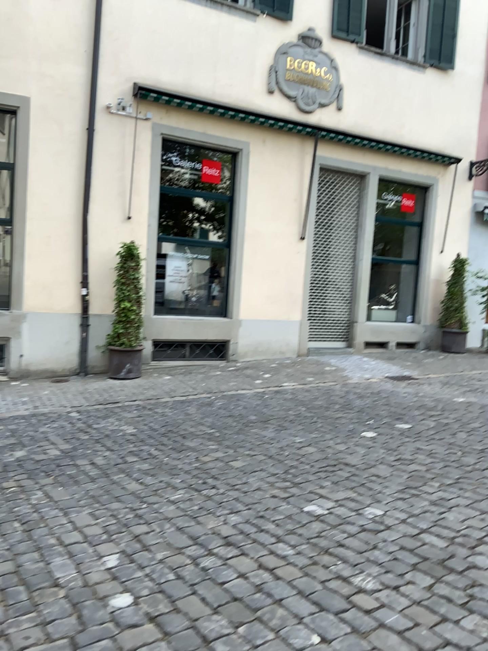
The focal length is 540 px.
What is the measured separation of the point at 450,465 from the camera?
13.8 ft

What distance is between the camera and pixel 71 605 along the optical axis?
237 centimetres

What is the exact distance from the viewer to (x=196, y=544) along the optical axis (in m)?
2.92

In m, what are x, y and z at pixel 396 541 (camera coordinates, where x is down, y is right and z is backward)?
(1.18, 0.82, -2.91)

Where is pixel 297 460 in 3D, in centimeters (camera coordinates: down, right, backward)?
(111, 42, -437)

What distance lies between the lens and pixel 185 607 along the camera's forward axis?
7.64ft

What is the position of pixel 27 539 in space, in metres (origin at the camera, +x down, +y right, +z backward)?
(1.21, -1.22, -3.03)

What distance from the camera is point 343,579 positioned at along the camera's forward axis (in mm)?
2531

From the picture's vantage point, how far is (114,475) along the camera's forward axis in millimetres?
4082

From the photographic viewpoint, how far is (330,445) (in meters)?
4.77

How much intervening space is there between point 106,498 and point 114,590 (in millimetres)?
1186

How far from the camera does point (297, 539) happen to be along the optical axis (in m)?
2.96

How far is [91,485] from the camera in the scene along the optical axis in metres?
3.87

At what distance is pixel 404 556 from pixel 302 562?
522 mm
